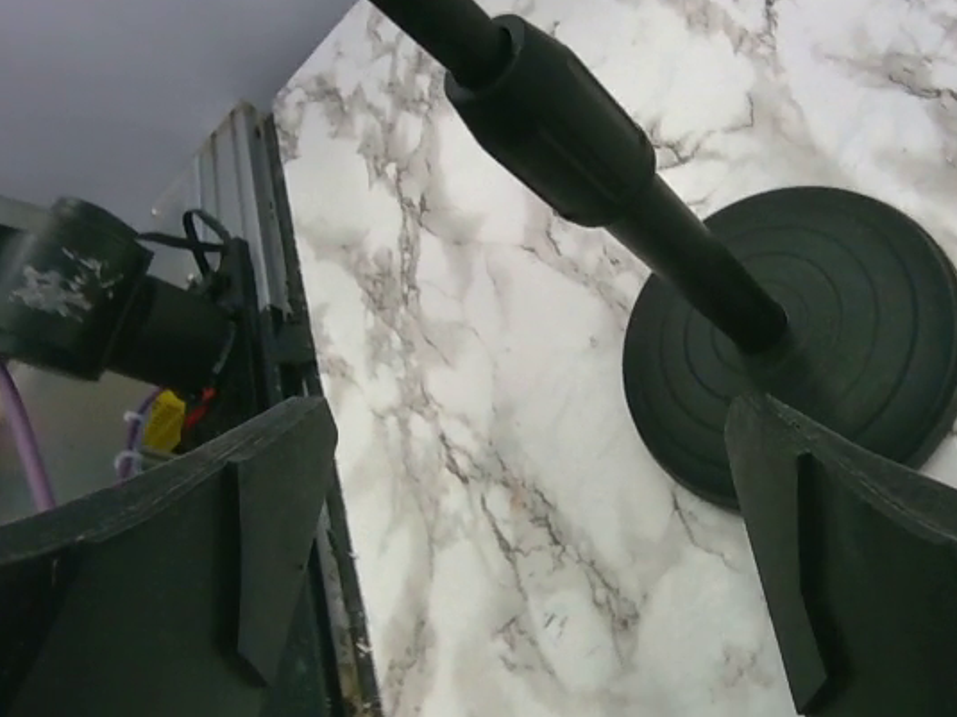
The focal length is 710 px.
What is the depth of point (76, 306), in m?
0.357
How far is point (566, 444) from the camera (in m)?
0.268
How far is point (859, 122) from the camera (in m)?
0.245
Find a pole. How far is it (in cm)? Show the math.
Position in the image: (553, 131)
Edges: (482, 144), (576, 57)
Size in pixels = sqrt((576 - 482)^2 + (144 - 57)^2) = 128 px
Actual size: about 2.3 cm
Depth = focal length * actual size / size in pixels = 710 * 2.3 / 128 = 12.8 cm
